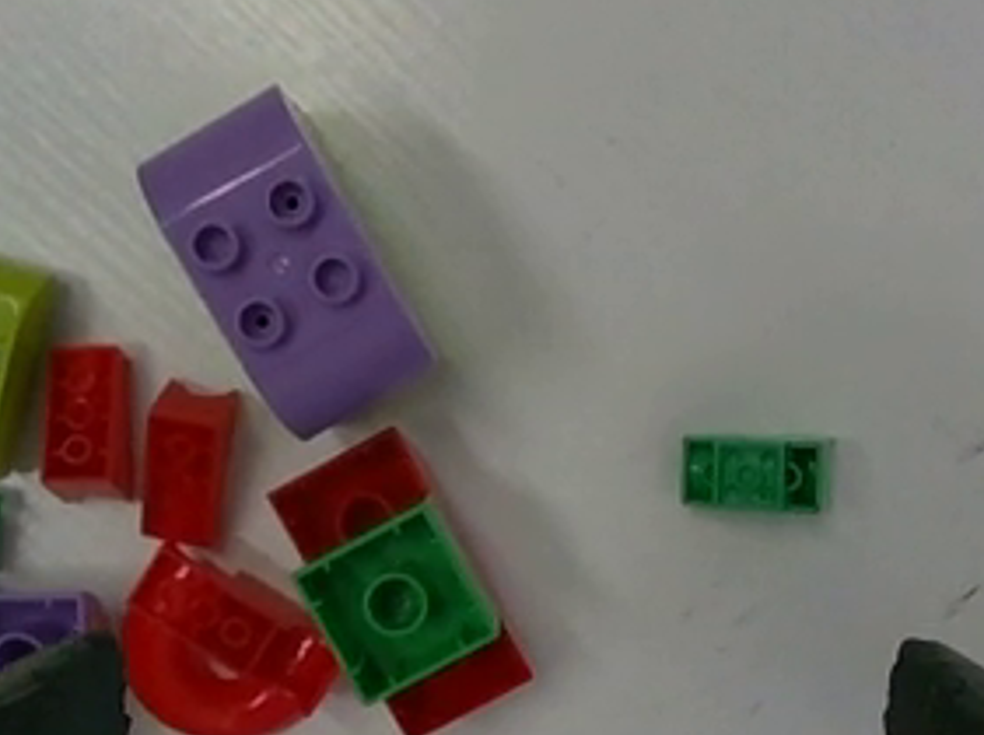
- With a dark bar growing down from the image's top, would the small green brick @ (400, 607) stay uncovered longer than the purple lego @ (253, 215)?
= yes
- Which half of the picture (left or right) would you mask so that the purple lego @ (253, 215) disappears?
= left
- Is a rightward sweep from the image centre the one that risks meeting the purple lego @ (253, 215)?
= no
